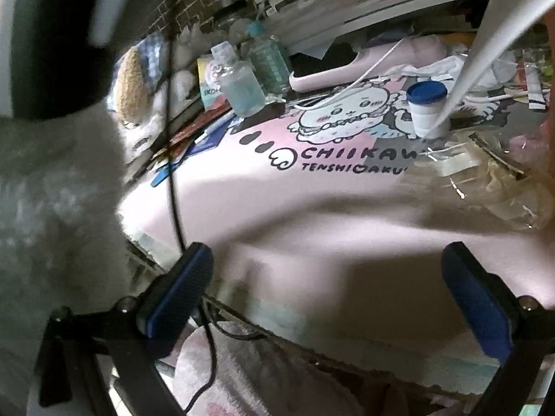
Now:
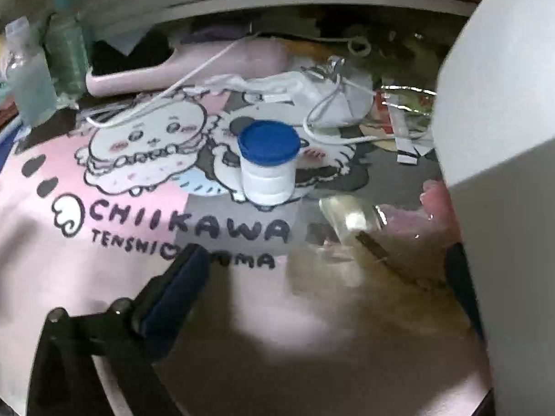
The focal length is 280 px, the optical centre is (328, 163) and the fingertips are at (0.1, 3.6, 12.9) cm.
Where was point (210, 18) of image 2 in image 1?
[379, 27]
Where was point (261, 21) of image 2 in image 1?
[420, 24]
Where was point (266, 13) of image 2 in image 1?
[421, 16]
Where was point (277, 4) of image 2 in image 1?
[426, 7]
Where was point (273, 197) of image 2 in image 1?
[434, 131]
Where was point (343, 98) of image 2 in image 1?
[490, 69]
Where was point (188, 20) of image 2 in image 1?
[362, 31]
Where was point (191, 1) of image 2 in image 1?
[360, 16]
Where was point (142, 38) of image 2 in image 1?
[329, 48]
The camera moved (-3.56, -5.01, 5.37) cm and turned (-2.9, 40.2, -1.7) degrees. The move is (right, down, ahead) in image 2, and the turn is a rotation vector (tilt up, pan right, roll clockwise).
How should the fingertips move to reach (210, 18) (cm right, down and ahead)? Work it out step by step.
In image 1: (379, 27)
Lens distortion: too large to triangulate
Depth ≈ 24.3 cm
Right of the camera ≈ -12.2 cm
Down from the camera ≈ -15.0 cm
Offset = (right, down, depth) − fingertips = (-12.2, -15.0, 24.3) − (0.1, 3.6, 12.9) = (-12.3, -18.6, 11.4) cm
Between the fingers? no
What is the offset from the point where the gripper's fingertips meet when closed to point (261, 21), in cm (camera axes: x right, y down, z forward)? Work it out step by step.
In image 1: (420, 24)
Lens distortion: too large to triangulate
Depth ≈ 26.6 cm
Right of the camera ≈ -7.1 cm
Down from the camera ≈ -15.2 cm
Offset = (right, down, depth) − fingertips = (-7.1, -15.2, 26.6) − (0.1, 3.6, 12.9) = (-7.2, -18.8, 13.7) cm
Between the fingers? no
